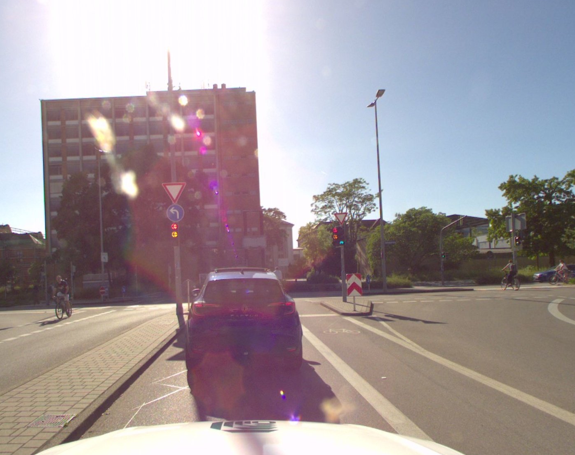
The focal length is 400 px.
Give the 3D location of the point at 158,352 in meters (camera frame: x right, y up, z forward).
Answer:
(-2.39, -2.26, 6.90)

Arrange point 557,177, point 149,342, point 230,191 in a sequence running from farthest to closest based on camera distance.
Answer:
point 230,191, point 557,177, point 149,342

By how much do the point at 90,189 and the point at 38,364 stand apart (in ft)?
154

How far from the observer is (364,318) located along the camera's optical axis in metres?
12.6

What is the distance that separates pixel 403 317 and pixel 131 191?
1768 inches

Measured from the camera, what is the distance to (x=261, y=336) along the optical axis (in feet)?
18.4

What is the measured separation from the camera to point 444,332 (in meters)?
9.82

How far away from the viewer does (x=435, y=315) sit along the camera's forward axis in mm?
13009

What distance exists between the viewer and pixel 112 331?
1015 centimetres

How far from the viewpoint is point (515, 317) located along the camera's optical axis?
12234mm

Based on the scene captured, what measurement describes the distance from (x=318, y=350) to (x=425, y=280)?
1609 inches

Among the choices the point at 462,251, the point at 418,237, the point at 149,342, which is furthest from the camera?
the point at 462,251

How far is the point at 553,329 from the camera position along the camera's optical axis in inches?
396

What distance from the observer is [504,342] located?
334 inches

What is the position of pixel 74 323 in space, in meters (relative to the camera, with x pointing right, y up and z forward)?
(-7.48, -3.28, 12.85)

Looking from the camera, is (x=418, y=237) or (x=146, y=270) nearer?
(x=418, y=237)

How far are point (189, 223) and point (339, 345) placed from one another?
161 ft

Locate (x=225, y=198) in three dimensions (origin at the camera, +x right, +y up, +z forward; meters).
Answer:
(-12.92, 5.70, 79.88)

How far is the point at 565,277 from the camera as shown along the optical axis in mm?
31632

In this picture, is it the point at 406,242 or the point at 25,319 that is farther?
the point at 406,242

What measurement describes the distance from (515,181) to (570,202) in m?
6.37

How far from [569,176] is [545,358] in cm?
5246
